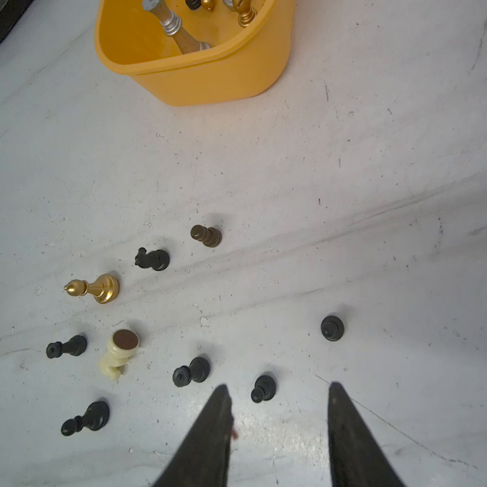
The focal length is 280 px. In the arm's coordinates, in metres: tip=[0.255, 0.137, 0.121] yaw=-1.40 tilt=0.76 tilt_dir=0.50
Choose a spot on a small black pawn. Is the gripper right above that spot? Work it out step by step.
Small black pawn: pixel (91, 420)
Where the gripper would land: (324, 357)
Offset right in the picture ≈ -0.190 m
Offset up in the picture ≈ -0.054 m
Picture right, in the arm's axes = (cos(yaw), sin(yaw)) = (cos(-1.40), sin(-1.40)) = (0.170, -0.985)
Picture up, in the arm's axes = (-sin(yaw), cos(yaw)) = (0.985, 0.170)
Move = offset right × picture right + offset up × picture up = -0.190 × (0.170, -0.985) + (-0.054) × (0.985, 0.170) = (-0.085, 0.178) m
Goal = tip + move = (0.255, 0.137) + (-0.085, 0.178) = (0.170, 0.315) m
Length of the move = √((-0.085)² + 0.178²) = 0.197 m
Lined up (within 0.02 m)? 0.197 ≥ 0.02, so no
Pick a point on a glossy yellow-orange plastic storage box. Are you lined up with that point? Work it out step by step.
Glossy yellow-orange plastic storage box: pixel (234, 71)
Where the gripper would land: (324, 357)
Offset right in the picture ≈ -0.053 m
Offset up in the picture ≈ 0.192 m
Picture right, in the arm's axes = (cos(yaw), sin(yaw)) = (cos(-1.40), sin(-1.40)) = (0.170, -0.985)
Picture up, in the arm's axes = (-sin(yaw), cos(yaw)) = (0.985, 0.170)
Move = offset right × picture right + offset up × picture up = -0.053 × (0.170, -0.985) + 0.192 × (0.985, 0.170) = (0.180, 0.085) m
Goal = tip + move = (0.255, 0.137) + (0.180, 0.085) = (0.435, 0.222) m
Length of the move = √(0.180² + 0.085²) = 0.199 m
Lined up (within 0.02 m)? 0.199 ≥ 0.02, so no
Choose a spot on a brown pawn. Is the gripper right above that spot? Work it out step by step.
Brown pawn: pixel (209, 236)
Where the gripper would land: (324, 357)
Offset right in the picture ≈ -0.085 m
Offset up in the picture ≈ 0.083 m
Picture right, in the arm's axes = (cos(yaw), sin(yaw)) = (cos(-1.40), sin(-1.40)) = (0.170, -0.985)
Picture up, in the arm's axes = (-sin(yaw), cos(yaw)) = (0.985, 0.170)
Move = offset right × picture right + offset up × picture up = -0.085 × (0.170, -0.985) + 0.083 × (0.985, 0.170) = (0.067, 0.098) m
Goal = tip + move = (0.255, 0.137) + (0.067, 0.098) = (0.322, 0.235) m
Length of the move = √(0.067² + 0.098²) = 0.119 m
Lined up (within 0.02 m)? 0.119 ≥ 0.02, so no
